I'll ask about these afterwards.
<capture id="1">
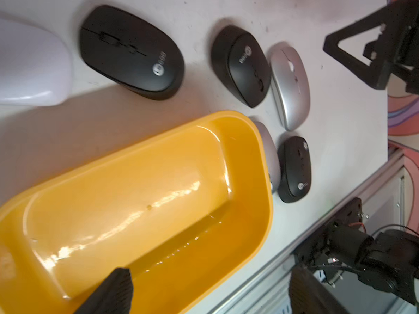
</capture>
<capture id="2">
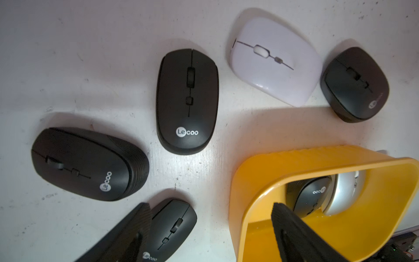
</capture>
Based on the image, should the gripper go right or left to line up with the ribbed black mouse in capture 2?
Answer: left
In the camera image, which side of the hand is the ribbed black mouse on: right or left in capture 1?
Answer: right
